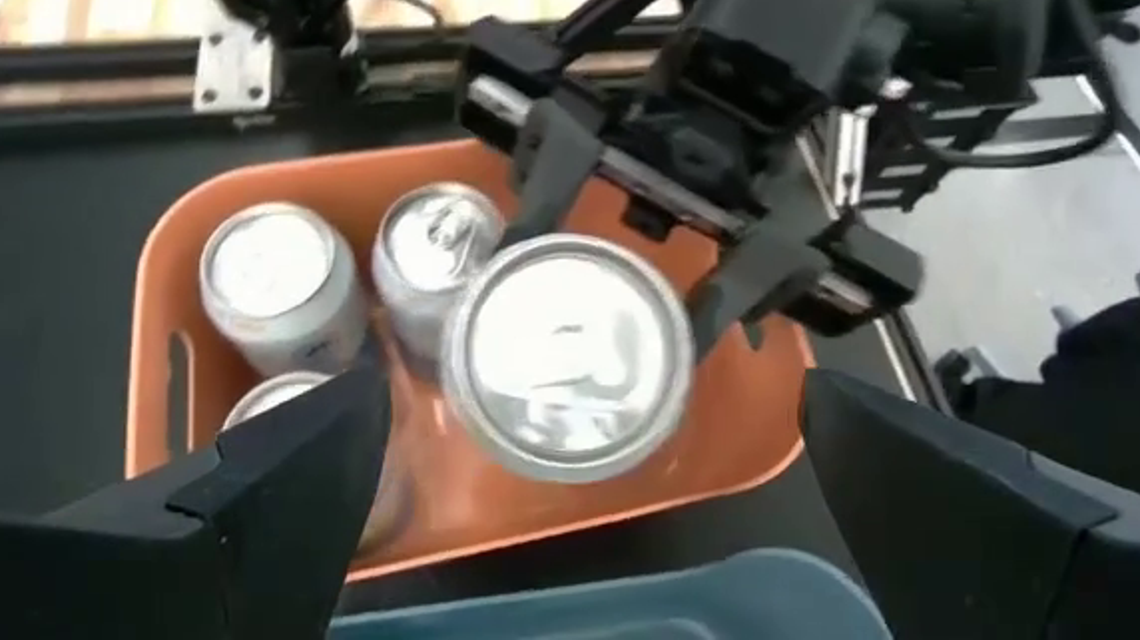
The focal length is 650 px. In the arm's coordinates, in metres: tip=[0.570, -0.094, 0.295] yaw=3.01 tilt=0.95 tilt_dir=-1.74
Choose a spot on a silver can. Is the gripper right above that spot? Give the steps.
Silver can: pixel (567, 359)
Going straight down, the gripper lands at: (572, 499)
Offset right in the image ≈ -0.002 m
Offset up in the image ≈ 0.029 m
Image right, in the arm's axes = (cos(yaw), sin(yaw)) = (cos(3.01), sin(3.01)) = (-0.991, 0.131)
Image up, in the arm's axes = (-sin(yaw), cos(yaw)) = (-0.131, -0.991)
Move = offset right · image right + offset up · image up = -0.002 · (-0.991, 0.131) + 0.029 · (-0.131, -0.991) = (-0.002, -0.029) m
Goal = tip + move = (0.570, -0.094) + (-0.002, -0.029) = (0.568, -0.123) m
Length of the move = √((-0.002)² + (-0.029)²) = 0.029 m
Lined up (within 0.02 m)? 0.029 ≥ 0.02, so no
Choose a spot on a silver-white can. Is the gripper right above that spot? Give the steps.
Silver-white can: pixel (443, 222)
Going straight down, the gripper lands at: (572, 499)
Offset right in the image ≈ -0.049 m
Offset up in the image ≈ 0.141 m
Image right, in the arm's axes = (cos(yaw), sin(yaw)) = (cos(3.01), sin(3.01)) = (-0.991, 0.131)
Image up, in the arm's axes = (-sin(yaw), cos(yaw)) = (-0.131, -0.991)
Move = offset right · image right + offset up · image up = -0.049 · (-0.991, 0.131) + 0.141 · (-0.131, -0.991) = (0.030, -0.146) m
Goal = tip + move = (0.570, -0.094) + (0.030, -0.146) = (0.600, -0.240) m
Length of the move = √(0.030² + (-0.146)²) = 0.149 m
Lined up (within 0.02 m)? 0.149 ≥ 0.02, so no
